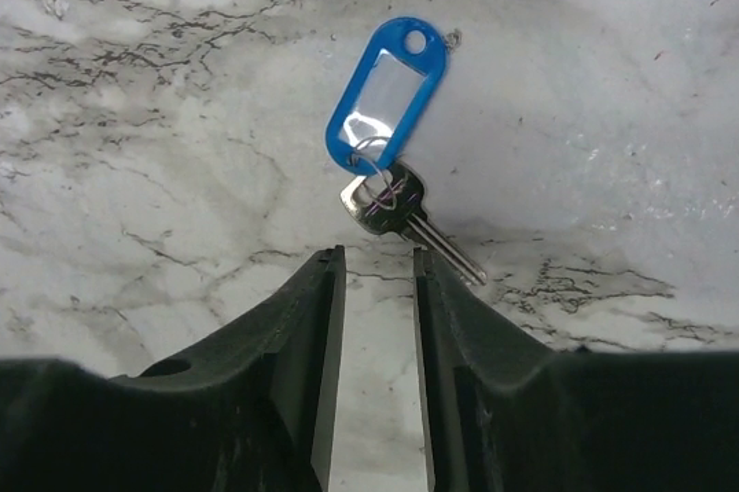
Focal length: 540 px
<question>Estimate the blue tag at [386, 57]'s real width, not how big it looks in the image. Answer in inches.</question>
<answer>~1 inch.</answer>
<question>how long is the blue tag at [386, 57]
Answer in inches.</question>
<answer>~2 inches.</answer>
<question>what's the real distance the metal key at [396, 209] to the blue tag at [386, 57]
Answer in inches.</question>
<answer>~2 inches.</answer>
